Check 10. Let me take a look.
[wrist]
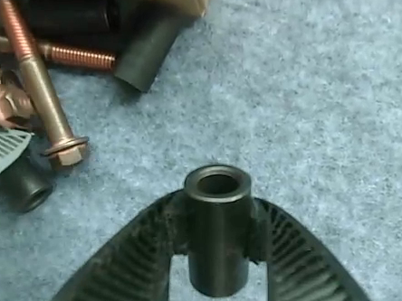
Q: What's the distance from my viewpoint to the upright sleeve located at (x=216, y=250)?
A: 11.6 centimetres
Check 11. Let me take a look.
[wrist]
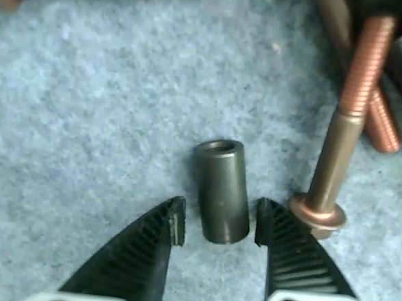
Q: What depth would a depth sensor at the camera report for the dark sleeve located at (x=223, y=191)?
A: 10.5 centimetres
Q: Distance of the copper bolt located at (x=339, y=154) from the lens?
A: 9.9 centimetres
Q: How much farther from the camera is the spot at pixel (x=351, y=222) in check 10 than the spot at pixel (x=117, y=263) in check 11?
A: 8.5 centimetres
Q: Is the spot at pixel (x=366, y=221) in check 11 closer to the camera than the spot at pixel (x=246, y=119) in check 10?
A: yes
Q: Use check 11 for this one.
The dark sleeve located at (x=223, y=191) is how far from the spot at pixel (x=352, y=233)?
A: 6.1 centimetres
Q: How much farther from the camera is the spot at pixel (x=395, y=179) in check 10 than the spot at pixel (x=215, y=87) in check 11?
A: 6.3 centimetres
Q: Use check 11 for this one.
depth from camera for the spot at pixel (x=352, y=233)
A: 12.5 centimetres
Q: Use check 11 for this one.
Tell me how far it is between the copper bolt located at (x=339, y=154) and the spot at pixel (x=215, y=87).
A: 4.7 centimetres
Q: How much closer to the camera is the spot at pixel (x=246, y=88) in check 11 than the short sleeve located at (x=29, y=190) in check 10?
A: 6.9 centimetres
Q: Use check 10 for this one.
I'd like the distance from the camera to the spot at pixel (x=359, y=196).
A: 17.2 centimetres
